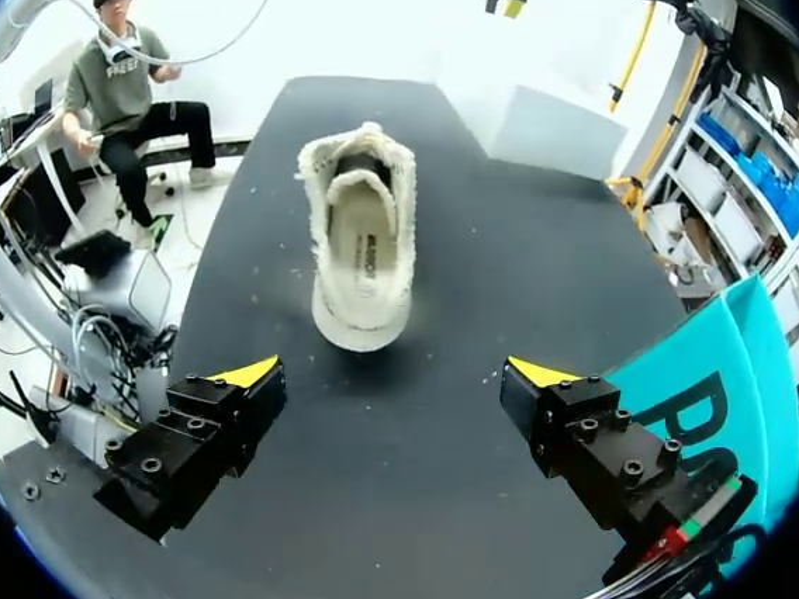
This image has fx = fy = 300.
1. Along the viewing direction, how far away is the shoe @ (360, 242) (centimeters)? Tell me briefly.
From where the picture was taken, the shoe @ (360, 242) is about 26.6 cm away.
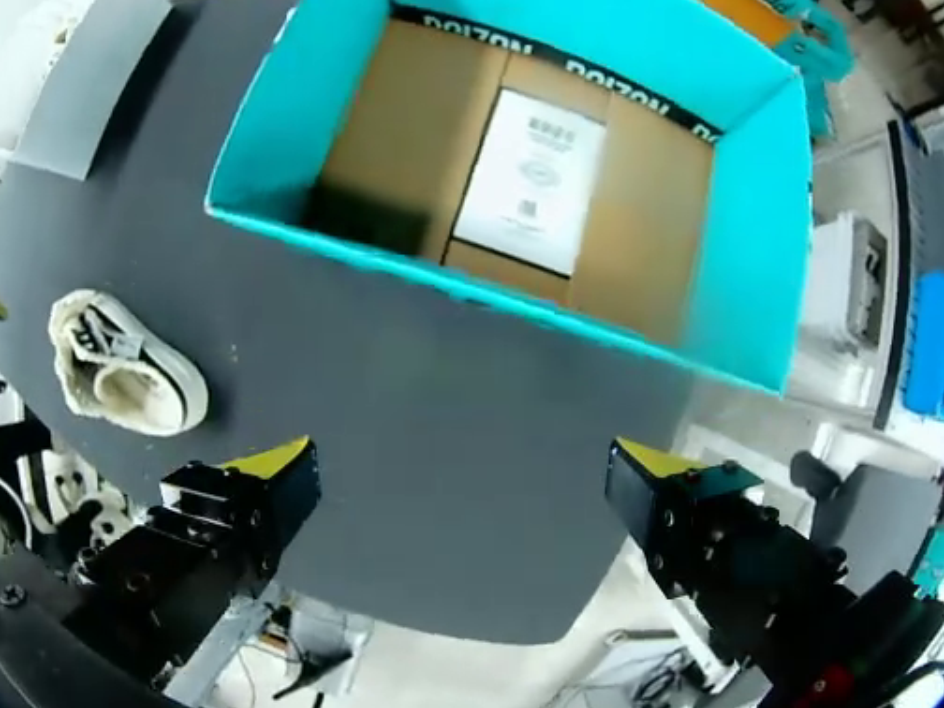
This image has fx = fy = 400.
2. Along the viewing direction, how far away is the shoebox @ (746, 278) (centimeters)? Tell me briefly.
From where the picture was taken, the shoebox @ (746, 278) is about 28.1 cm away.
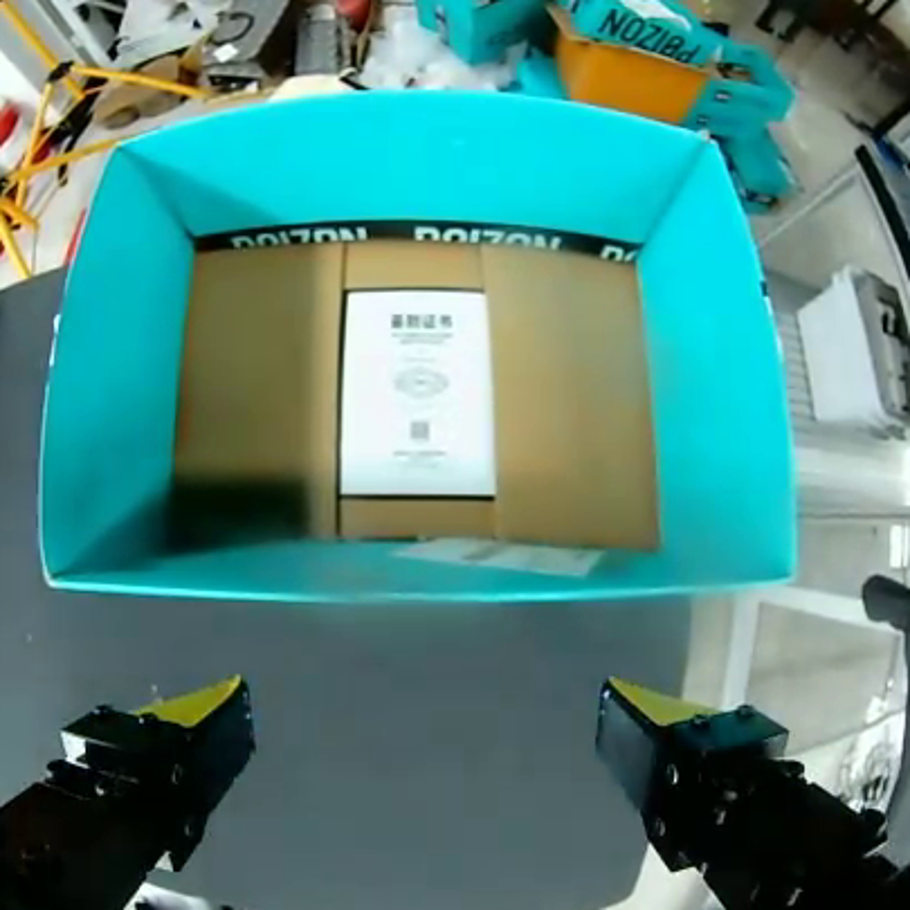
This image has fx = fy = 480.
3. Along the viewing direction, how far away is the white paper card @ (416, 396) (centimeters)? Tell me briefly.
From where the picture was taken, the white paper card @ (416, 396) is about 34.5 cm away.
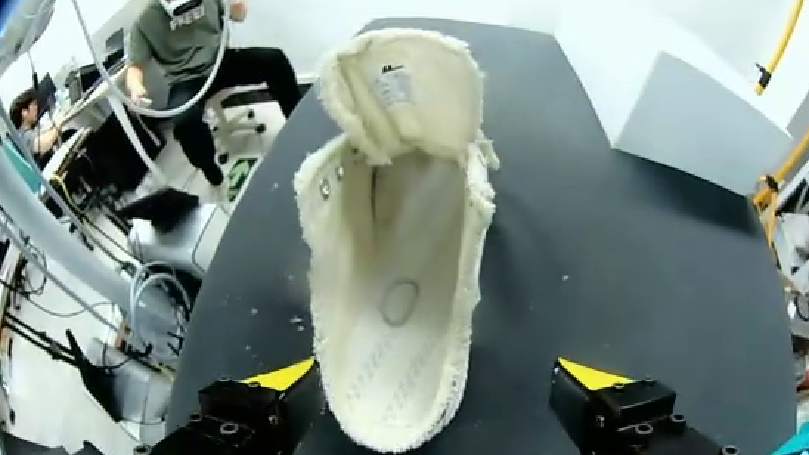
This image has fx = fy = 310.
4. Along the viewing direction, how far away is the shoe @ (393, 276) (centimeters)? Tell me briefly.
From where the picture was taken, the shoe @ (393, 276) is about 20.9 cm away.
